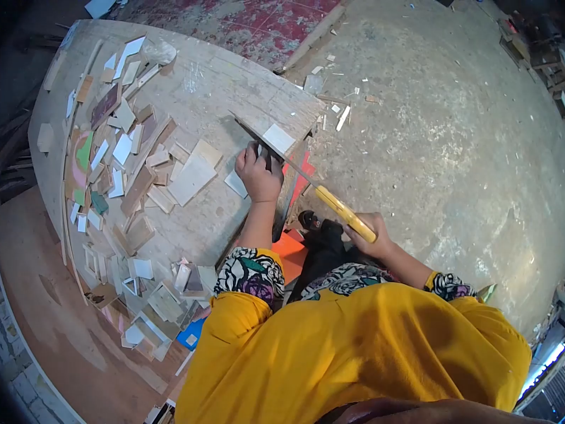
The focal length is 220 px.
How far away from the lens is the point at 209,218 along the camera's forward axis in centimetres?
52.6

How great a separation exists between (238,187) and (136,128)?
1.277 ft

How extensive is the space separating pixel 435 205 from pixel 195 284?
4.282 feet

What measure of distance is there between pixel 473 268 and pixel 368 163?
1136 mm

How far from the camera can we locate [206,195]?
0.521 m

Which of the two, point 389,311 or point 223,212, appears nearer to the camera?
point 389,311

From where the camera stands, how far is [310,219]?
120.3 cm

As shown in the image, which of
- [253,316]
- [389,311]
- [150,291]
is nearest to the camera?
[389,311]

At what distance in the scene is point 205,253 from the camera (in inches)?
21.40

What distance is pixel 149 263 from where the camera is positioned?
578 mm

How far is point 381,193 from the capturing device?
1130 millimetres

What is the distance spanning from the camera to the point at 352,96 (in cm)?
105.3

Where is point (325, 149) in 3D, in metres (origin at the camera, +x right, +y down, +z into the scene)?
(0.235, -0.346, 1.151)

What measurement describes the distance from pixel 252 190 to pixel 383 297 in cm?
32.4

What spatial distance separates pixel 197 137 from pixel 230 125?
0.313 feet

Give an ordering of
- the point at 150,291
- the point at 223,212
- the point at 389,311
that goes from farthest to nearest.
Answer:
the point at 150,291 > the point at 223,212 > the point at 389,311

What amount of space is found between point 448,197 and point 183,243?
140.6cm

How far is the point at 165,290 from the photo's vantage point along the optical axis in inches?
21.68

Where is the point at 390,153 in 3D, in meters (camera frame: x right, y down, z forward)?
(0.596, -0.333, 1.074)

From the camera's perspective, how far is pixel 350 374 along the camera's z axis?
0.518 feet

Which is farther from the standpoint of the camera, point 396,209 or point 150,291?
point 396,209

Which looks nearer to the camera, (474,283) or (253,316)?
(253,316)

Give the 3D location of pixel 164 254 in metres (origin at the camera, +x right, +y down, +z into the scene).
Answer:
(-0.350, 0.122, 0.568)
